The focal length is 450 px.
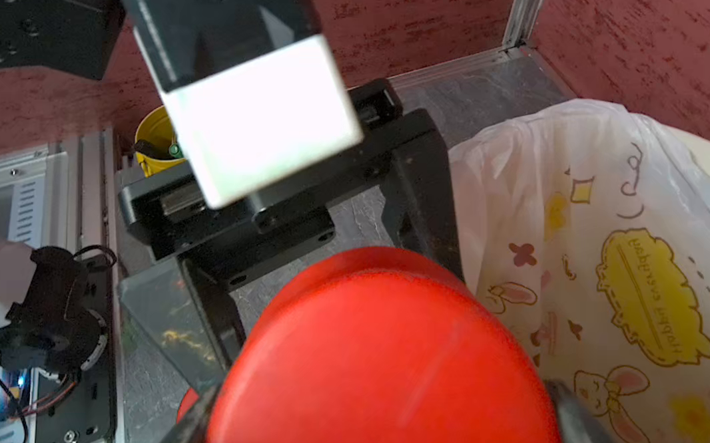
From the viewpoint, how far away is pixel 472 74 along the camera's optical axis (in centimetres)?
76.5

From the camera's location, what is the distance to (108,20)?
0.165 metres

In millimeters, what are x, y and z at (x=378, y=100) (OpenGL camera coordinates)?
(9, 42, -161)

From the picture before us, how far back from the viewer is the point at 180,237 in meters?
0.163

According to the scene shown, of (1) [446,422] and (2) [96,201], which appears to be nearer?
(1) [446,422]

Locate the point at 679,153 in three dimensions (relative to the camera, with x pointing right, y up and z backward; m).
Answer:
(0.217, 0.043, -0.286)

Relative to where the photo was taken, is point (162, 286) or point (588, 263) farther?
point (588, 263)

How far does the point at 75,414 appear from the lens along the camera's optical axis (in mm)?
499

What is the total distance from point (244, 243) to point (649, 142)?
273mm

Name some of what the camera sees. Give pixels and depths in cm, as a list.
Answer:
- printed white bag (645,253): 32.7 cm

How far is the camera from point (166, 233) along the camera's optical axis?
160 mm

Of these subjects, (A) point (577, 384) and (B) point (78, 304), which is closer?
(A) point (577, 384)

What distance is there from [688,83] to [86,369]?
78.4 cm

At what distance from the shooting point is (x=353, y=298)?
0.081 metres

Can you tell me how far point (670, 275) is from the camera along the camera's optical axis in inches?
12.55

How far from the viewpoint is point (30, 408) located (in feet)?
1.634

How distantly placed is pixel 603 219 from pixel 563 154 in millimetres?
63

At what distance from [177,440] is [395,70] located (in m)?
0.782
